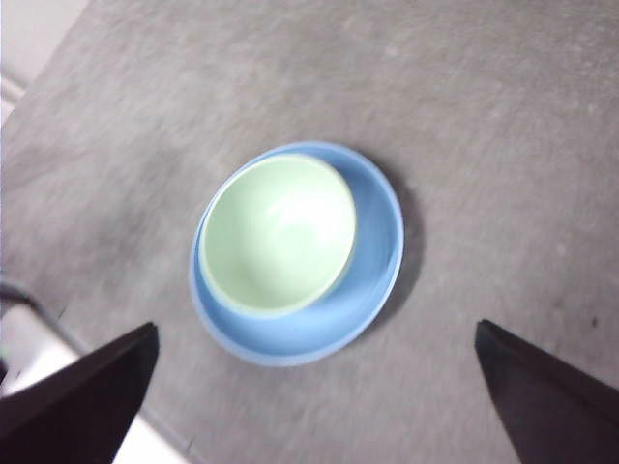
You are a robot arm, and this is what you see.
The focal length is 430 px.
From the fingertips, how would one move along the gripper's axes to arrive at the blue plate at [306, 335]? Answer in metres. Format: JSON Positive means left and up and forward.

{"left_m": 0.010, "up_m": -0.137, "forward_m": 0.197}

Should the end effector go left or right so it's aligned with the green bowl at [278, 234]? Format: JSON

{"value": "left"}

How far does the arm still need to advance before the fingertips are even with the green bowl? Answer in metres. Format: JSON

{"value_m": 0.263}

